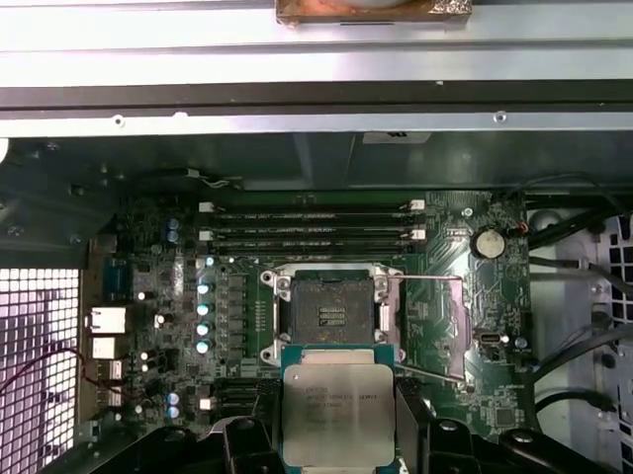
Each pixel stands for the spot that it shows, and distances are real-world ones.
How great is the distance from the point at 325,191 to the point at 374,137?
0.365ft

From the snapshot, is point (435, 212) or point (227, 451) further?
point (435, 212)

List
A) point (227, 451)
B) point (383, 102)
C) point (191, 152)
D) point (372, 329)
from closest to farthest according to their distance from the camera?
point (227, 451) → point (383, 102) → point (191, 152) → point (372, 329)

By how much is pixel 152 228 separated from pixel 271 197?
9.1 centimetres

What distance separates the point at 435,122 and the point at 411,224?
142 mm

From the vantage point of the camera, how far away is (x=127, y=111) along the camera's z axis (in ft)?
0.46

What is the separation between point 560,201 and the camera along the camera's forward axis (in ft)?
0.98

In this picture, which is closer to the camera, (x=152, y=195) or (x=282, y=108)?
(x=282, y=108)

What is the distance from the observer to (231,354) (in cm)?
27.4

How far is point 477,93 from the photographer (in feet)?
0.45

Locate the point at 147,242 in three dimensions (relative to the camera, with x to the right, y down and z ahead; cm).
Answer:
(-12.3, 0.1, 28.8)

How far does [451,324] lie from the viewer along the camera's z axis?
27.9 centimetres

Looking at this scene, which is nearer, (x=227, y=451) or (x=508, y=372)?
(x=227, y=451)

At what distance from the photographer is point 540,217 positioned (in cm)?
30.1

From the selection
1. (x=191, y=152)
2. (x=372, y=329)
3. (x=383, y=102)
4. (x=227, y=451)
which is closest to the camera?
(x=227, y=451)

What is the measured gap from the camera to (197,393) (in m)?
0.28

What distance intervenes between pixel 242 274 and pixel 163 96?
16.2 centimetres

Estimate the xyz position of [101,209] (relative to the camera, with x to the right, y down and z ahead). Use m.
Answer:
(-0.126, -0.019, 0.230)

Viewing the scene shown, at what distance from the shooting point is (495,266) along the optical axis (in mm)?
283

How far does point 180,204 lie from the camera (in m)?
0.29

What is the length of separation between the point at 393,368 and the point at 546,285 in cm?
20.2

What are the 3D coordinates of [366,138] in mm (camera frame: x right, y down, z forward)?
(24, -47, 179)

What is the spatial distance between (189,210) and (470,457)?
24.6 cm
